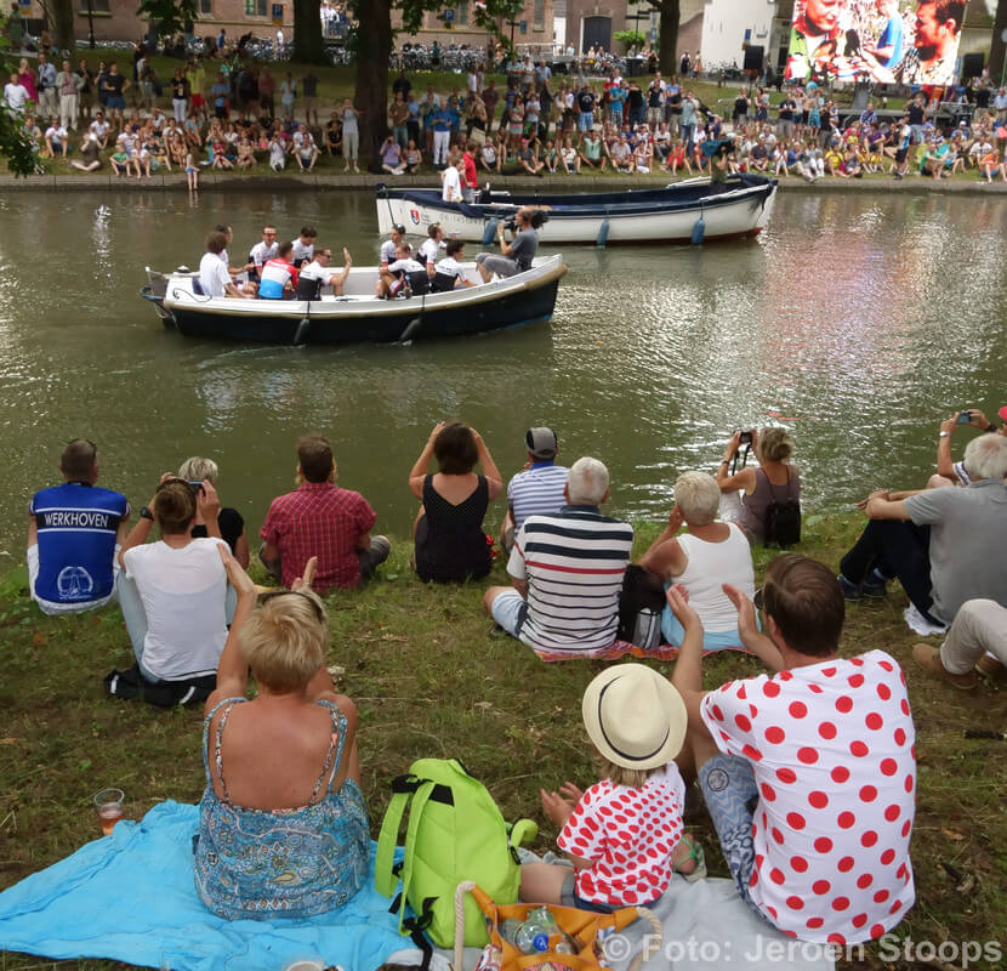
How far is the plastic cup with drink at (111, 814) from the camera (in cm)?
356.2
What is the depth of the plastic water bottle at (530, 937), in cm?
285.0
